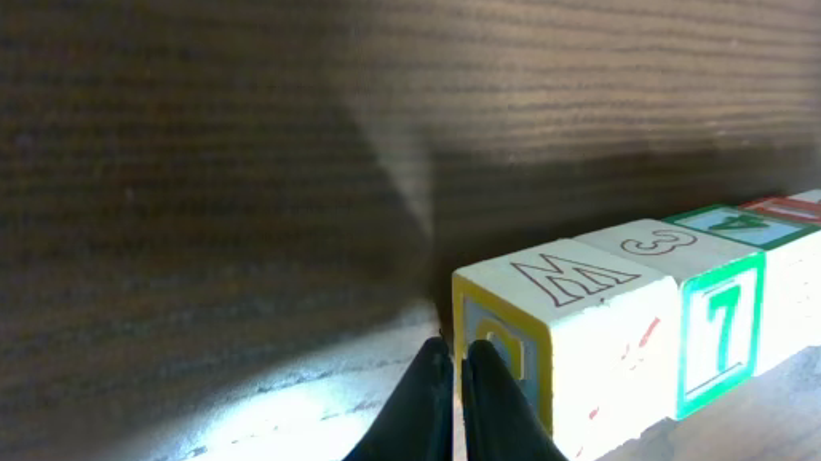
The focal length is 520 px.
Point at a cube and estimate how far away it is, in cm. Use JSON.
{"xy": [714, 267], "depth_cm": 9.5}
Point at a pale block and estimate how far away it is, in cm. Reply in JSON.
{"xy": [785, 238], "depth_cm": 11.0}
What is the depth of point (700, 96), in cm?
14.8
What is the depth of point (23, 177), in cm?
7.1
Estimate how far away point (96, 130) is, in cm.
7.5
